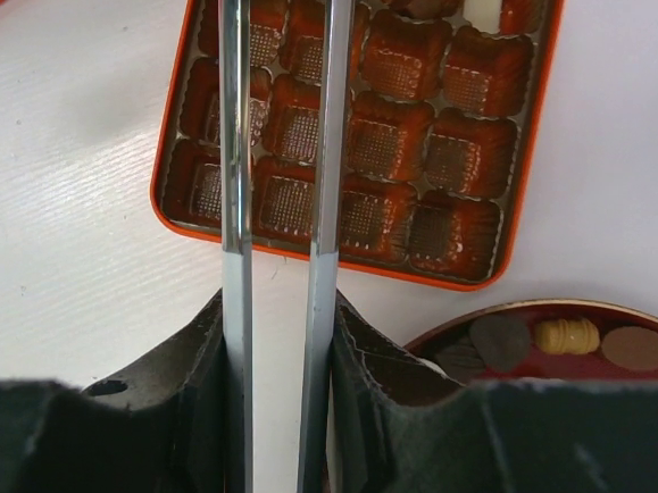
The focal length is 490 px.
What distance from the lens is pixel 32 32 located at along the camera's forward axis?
0.919 feet

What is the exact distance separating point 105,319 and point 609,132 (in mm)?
328

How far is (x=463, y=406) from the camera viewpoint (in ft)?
0.13

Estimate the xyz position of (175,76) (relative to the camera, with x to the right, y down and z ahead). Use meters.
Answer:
(-0.075, -0.083, 0.232)

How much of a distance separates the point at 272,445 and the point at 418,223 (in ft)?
0.53

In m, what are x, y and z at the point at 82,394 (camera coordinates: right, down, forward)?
(-0.021, 0.012, 0.039)

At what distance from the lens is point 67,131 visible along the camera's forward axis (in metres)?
0.28

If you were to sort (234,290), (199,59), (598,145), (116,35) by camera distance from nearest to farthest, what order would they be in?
(234,290) → (199,59) → (116,35) → (598,145)

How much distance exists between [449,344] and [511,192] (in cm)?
9.3

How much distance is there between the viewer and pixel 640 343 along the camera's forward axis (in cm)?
29.7

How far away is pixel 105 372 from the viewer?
29.0cm

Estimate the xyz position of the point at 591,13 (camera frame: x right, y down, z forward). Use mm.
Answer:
(158, -142, 309)

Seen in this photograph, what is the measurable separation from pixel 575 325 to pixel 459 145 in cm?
12.5

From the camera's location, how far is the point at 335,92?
0.09 metres

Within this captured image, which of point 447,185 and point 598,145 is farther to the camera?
point 598,145

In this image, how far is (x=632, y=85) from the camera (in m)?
0.31

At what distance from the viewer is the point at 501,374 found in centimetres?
29.3

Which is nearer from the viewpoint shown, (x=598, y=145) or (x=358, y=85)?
(x=358, y=85)

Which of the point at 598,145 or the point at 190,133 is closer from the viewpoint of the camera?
the point at 190,133

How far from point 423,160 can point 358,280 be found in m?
0.08

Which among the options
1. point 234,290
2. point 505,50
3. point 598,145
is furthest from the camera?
point 598,145

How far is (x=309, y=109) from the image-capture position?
26.8cm

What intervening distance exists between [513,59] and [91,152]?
24.5 centimetres
